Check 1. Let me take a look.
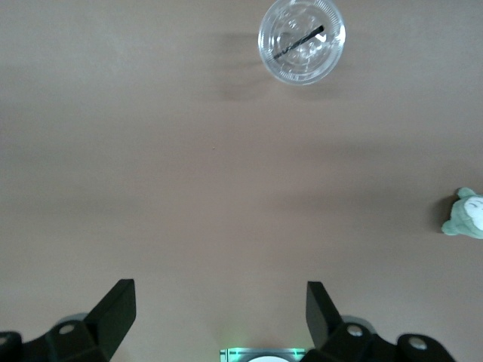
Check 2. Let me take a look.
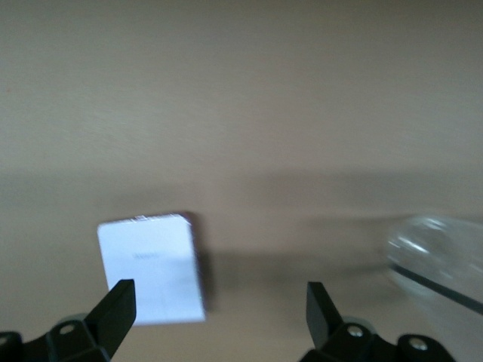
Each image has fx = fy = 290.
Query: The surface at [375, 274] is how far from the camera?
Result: 9.1 in
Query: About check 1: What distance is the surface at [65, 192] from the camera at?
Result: 21.2 in
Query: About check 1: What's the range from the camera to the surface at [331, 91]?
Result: 18.9 in
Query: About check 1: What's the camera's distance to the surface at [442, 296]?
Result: 24.0 in
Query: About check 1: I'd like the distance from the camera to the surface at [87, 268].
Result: 23.2 in
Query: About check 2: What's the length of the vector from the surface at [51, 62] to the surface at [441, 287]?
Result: 14.1 in
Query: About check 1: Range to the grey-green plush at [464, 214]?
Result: 19.8 in
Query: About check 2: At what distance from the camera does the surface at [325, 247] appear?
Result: 9.2 in
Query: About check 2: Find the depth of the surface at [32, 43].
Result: 9.1 in
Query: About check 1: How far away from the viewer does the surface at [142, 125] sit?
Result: 19.7 in
